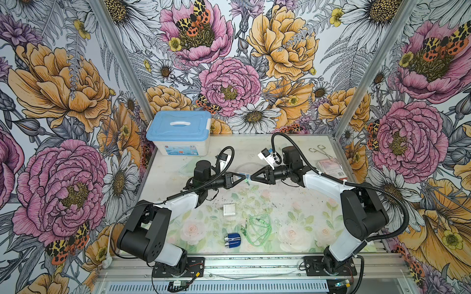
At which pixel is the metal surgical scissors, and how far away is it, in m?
(320, 147), 1.175 m
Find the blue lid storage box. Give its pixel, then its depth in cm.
(173, 139), 99.1 cm
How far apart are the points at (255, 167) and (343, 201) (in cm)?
60.8
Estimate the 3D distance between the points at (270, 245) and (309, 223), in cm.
21.7
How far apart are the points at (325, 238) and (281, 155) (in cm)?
49.4
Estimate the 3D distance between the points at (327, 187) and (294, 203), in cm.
39.8
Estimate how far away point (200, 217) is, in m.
0.892
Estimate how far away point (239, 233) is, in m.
0.844
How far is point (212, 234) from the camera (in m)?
0.841
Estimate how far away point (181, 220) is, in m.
0.880
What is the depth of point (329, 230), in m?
0.848
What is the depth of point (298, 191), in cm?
98.5
